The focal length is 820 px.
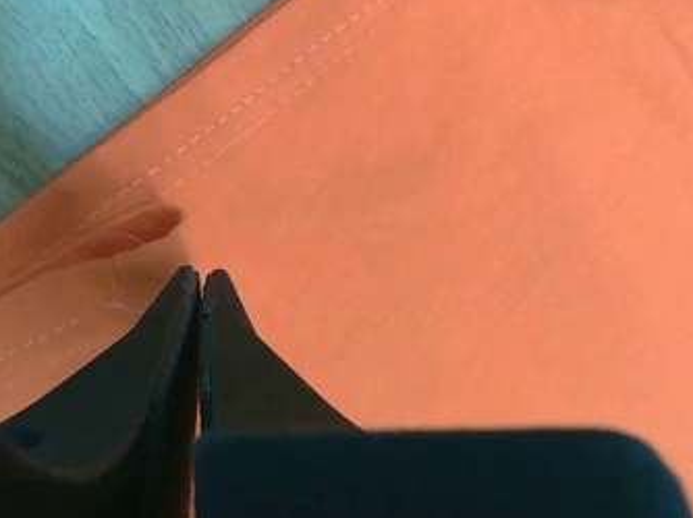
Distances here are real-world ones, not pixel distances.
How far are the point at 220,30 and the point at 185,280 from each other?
0.06 m

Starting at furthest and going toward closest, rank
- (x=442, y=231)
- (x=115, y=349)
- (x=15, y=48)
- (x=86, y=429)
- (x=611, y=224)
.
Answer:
(x=611, y=224) > (x=442, y=231) > (x=15, y=48) > (x=115, y=349) > (x=86, y=429)

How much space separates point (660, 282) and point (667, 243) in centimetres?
1.2

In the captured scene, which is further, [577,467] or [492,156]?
[492,156]

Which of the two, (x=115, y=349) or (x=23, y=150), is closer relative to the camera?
(x=115, y=349)

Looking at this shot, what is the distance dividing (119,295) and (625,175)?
0.467ft

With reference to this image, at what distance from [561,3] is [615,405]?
11.8cm

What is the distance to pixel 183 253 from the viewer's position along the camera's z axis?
0.18 m

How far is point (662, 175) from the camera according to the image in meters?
0.24

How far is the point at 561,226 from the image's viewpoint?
0.23 meters

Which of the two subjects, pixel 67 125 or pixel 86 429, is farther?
pixel 67 125

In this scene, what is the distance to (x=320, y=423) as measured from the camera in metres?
0.08

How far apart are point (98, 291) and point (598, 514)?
0.15 m

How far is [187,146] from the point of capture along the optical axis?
0.567ft

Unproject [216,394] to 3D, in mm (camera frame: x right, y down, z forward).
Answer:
(-14, 15, 89)

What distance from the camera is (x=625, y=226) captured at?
0.782 ft

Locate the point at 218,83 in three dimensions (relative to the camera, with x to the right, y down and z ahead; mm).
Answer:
(-28, -38, 173)

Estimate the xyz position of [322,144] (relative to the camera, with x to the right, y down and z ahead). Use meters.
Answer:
(-0.006, -0.027, 0.188)

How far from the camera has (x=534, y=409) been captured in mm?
239

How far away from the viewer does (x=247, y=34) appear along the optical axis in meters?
0.17

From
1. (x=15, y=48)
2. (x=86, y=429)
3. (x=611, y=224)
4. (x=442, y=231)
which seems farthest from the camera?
(x=611, y=224)

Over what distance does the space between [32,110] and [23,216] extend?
0.86 inches

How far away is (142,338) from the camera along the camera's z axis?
4.17 inches
